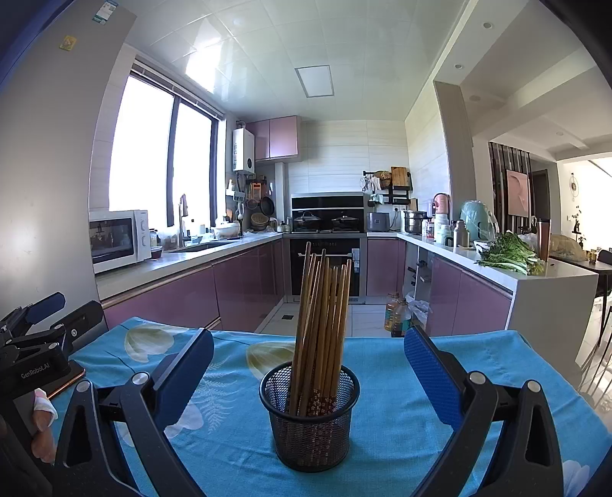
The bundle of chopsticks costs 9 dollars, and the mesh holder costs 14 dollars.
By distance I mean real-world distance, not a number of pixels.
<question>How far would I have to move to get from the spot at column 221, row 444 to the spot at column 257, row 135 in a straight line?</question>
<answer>I get 3.12m.</answer>
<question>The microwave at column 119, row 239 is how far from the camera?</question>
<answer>That's 0.76m.</answer>
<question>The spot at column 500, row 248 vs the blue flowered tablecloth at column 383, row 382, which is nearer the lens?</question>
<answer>The blue flowered tablecloth at column 383, row 382, by the look of it.</answer>
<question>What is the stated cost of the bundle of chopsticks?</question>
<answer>9 dollars</answer>
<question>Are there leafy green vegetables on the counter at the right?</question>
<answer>Yes, there are.</answer>
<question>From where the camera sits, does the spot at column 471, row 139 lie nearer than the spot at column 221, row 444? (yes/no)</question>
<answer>no</answer>
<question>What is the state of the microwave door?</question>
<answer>The microwave door is shut.</answer>
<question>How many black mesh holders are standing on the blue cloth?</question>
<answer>One</answer>
